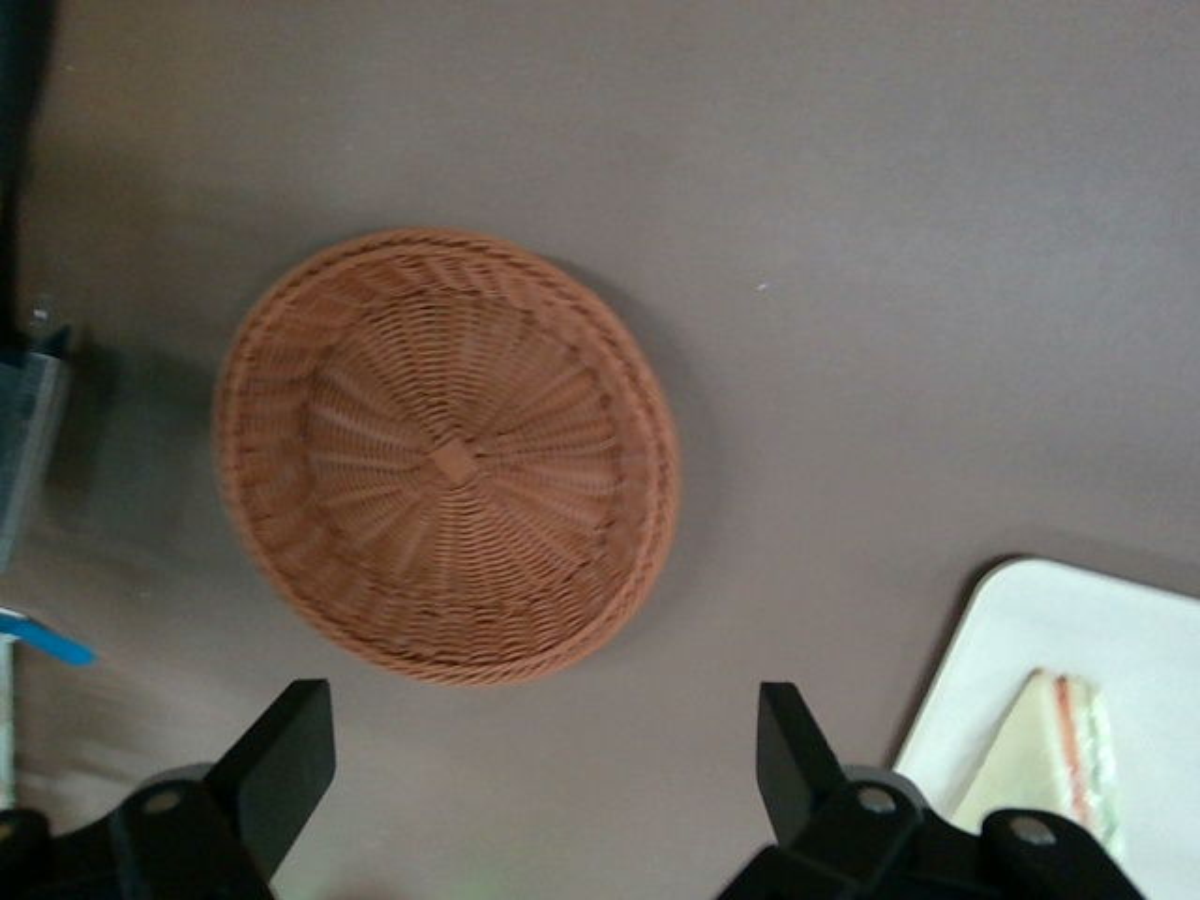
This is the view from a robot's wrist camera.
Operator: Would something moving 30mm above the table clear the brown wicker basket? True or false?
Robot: false
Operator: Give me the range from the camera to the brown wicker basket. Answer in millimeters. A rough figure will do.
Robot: ~478mm
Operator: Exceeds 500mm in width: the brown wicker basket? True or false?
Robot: false
